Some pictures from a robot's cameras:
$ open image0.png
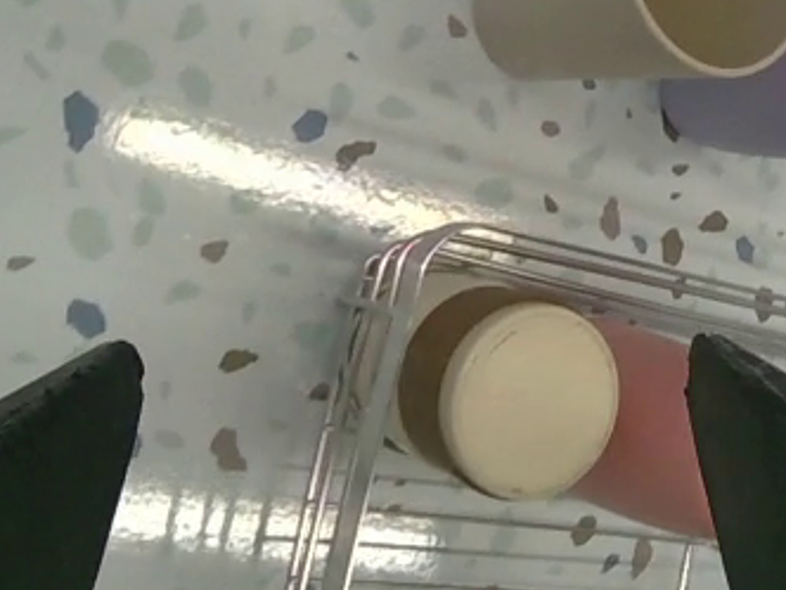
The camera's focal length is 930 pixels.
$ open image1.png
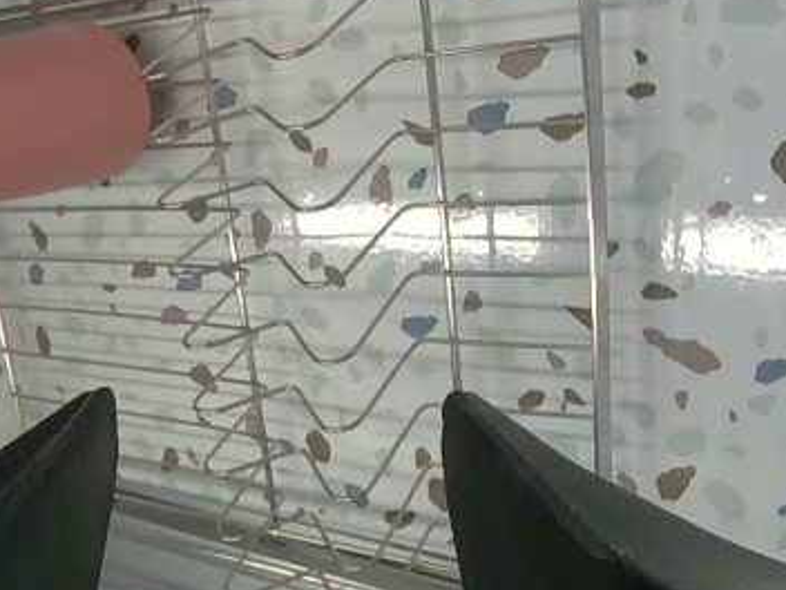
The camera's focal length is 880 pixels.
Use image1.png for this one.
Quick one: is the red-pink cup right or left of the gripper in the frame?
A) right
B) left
B
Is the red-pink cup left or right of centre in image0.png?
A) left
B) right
B
